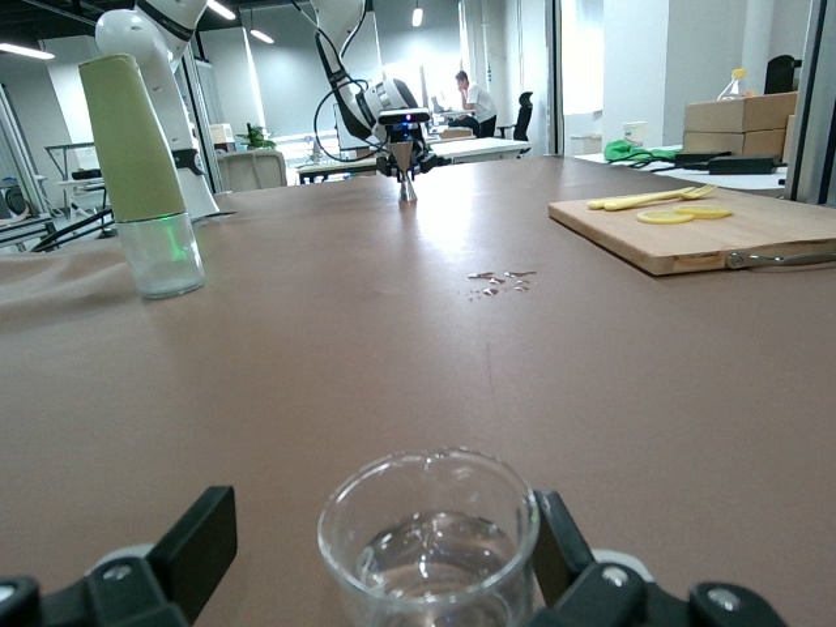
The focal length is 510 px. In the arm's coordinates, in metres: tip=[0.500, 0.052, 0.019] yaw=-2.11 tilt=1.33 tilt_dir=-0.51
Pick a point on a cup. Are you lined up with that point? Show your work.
Cup: at (427, 534)
Where the gripper would land if it went straight down: (397, 552)
Offset right in the image ≈ 0.010 m
Offset up in the image ≈ 0.006 m
Image right, in the arm's axes = (cos(yaw), sin(yaw)) = (cos(-2.11), sin(-2.11)) = (-0.513, -0.858)
Image up, in the arm's axes = (-sin(yaw), cos(yaw)) = (0.858, -0.513)
Move = offset right × image right + offset up × image up = 0.010 × (-0.513, -0.858) + 0.006 × (0.858, -0.513) = (0.000, -0.012) m
New position = tip + move = (0.500, 0.052) + (0.000, -0.012) = (0.500, 0.040) m
Length of the move = √(0.000² + (-0.012)²) = 0.012 m
Lined up (within 0.02 m)? 0.012 < 0.02, so yes
